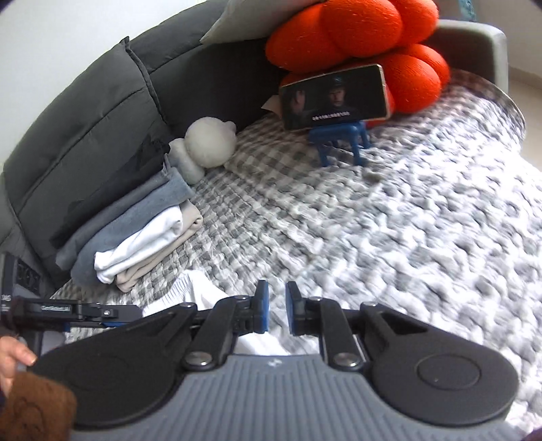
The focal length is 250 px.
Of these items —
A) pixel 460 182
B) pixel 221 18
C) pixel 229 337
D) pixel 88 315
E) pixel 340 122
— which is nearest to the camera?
pixel 229 337

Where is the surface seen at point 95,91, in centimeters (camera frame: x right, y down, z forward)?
(-45.7, -34.4, 46.5)

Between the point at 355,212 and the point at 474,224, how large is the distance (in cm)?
13.4

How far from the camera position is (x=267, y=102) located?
56.2cm

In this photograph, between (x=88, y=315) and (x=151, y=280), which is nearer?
(x=88, y=315)

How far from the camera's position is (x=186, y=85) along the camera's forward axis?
0.542m

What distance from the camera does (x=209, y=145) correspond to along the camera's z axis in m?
0.462

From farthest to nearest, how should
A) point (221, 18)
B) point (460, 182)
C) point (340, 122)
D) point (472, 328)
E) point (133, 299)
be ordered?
1. point (221, 18)
2. point (133, 299)
3. point (340, 122)
4. point (460, 182)
5. point (472, 328)

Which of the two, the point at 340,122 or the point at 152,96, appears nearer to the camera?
the point at 340,122

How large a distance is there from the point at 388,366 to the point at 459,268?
0.553ft

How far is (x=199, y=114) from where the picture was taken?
56.9 centimetres

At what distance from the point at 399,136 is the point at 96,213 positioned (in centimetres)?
47.7

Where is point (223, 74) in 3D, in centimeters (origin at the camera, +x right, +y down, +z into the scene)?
(-12.2, -37.8, 54.6)

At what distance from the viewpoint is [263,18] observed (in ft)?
1.194

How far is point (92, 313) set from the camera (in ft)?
0.615

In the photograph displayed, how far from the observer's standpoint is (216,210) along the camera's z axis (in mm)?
417

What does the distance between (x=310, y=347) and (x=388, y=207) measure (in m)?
0.157

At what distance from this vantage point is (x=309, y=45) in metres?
0.317

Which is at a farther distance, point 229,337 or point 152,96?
point 152,96

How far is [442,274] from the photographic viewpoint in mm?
167

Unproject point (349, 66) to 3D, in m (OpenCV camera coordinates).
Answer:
(0.132, -0.270, 0.354)

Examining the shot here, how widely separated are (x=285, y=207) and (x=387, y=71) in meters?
0.282

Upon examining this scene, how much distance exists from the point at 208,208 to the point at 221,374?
404 millimetres
